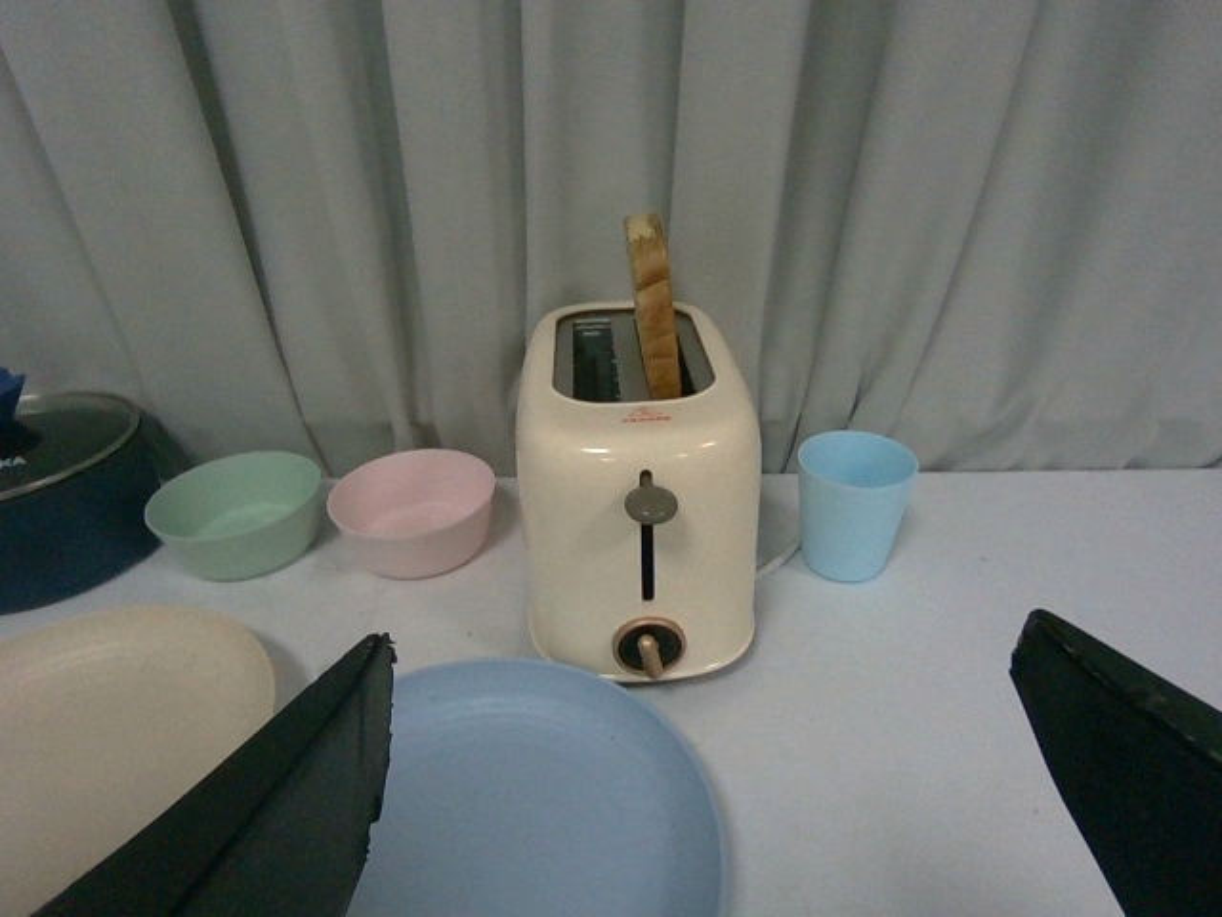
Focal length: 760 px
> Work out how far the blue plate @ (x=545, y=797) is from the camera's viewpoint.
about 0.370 m
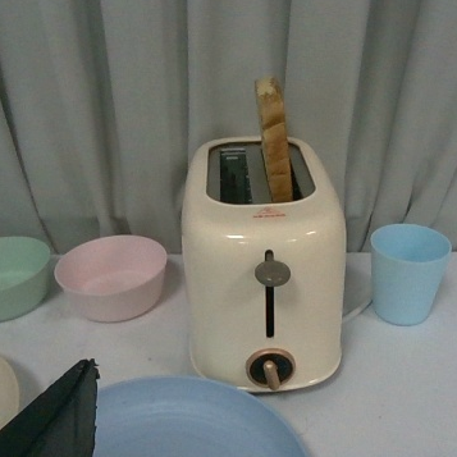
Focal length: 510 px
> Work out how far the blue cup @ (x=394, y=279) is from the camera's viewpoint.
about 0.479 m
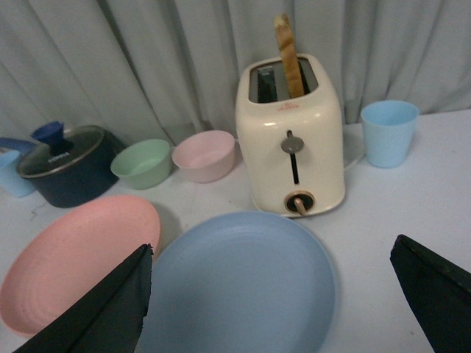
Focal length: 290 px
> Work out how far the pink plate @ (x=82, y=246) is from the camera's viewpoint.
about 0.464 m
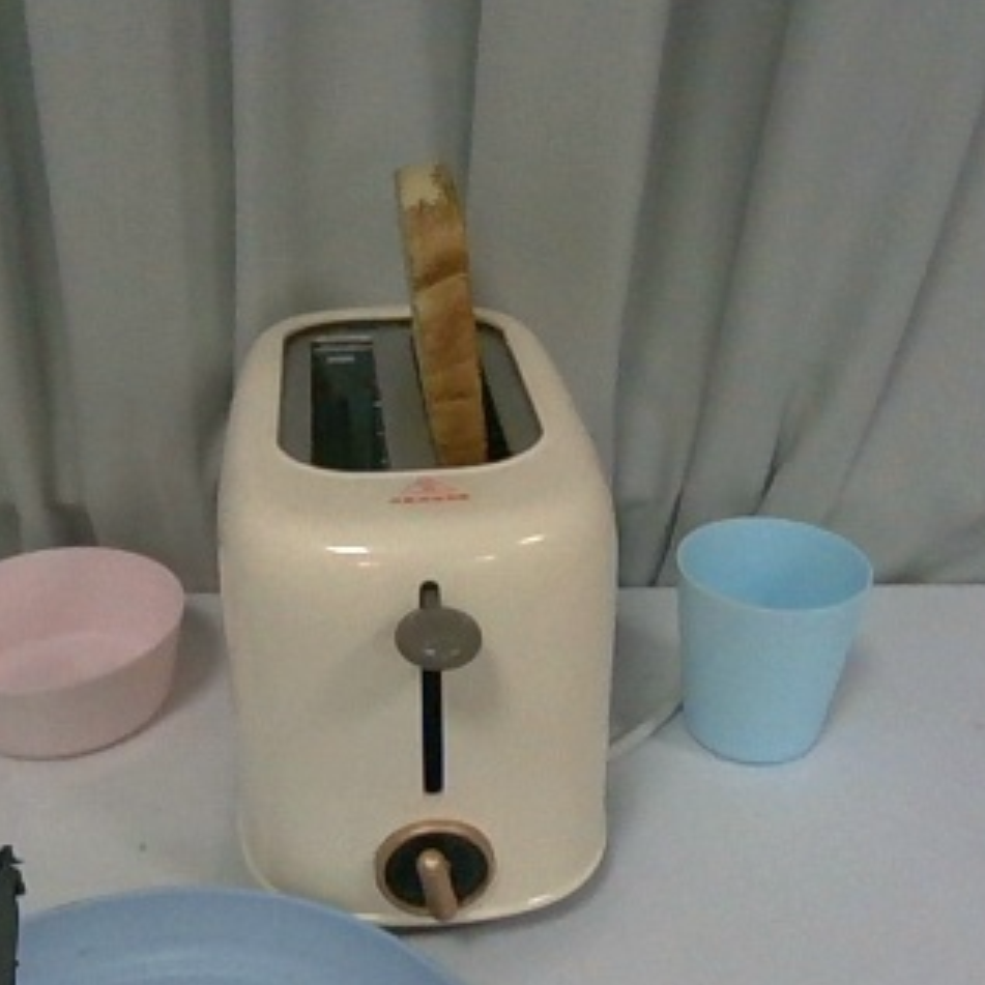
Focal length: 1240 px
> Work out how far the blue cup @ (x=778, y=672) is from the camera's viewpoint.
about 0.479 m
